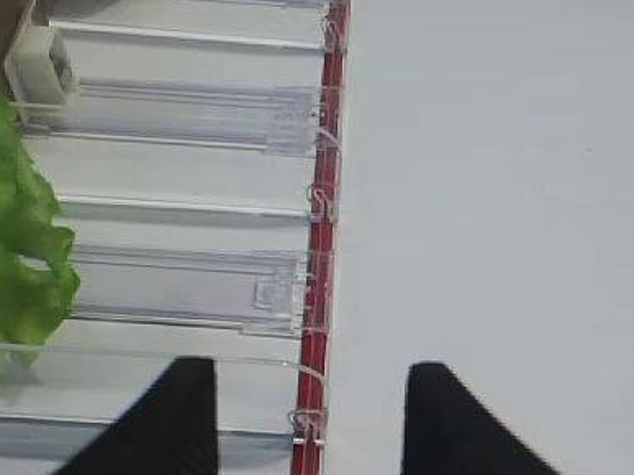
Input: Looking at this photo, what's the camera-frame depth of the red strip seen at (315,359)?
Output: 31.8 cm
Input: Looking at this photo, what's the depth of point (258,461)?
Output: 29.3 cm
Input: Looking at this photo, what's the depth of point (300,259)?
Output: 34.7 cm
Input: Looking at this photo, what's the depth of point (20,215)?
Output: 26.5 cm
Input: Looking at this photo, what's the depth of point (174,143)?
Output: 38.7 cm
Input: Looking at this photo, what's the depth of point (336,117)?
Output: 40.0 cm
